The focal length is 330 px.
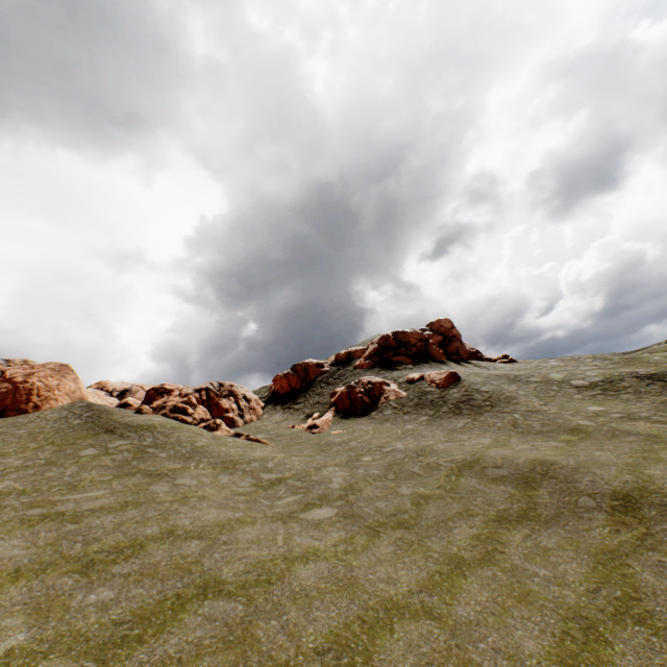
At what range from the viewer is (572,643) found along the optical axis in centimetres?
702

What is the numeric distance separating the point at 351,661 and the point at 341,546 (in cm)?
441

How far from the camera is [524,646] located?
6996mm

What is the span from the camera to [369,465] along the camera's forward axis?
61.0 feet

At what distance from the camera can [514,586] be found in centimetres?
879

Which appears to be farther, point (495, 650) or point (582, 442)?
point (582, 442)

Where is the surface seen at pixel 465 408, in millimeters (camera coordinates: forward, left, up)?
(26047, -10297, -5820)

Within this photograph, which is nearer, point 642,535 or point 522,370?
point 642,535

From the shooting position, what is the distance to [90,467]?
16359 millimetres

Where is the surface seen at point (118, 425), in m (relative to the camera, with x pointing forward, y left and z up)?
(21.97, 14.18, -6.08)

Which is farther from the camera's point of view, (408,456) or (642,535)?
(408,456)

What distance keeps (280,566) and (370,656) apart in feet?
12.0

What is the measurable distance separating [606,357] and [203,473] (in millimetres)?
46863

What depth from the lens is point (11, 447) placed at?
18.8 meters

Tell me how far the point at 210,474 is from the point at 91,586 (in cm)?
845

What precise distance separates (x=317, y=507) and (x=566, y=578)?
28.3 ft

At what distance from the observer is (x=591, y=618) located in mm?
7590

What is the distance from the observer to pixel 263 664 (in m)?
6.57

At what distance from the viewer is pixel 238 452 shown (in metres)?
20.9

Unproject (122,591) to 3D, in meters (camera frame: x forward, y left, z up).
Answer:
(8.40, 5.31, -6.50)

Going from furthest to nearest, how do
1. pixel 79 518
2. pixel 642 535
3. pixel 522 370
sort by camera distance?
pixel 522 370
pixel 79 518
pixel 642 535

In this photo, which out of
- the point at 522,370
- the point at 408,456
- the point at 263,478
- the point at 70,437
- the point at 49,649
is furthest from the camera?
the point at 522,370

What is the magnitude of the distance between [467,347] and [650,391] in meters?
28.1
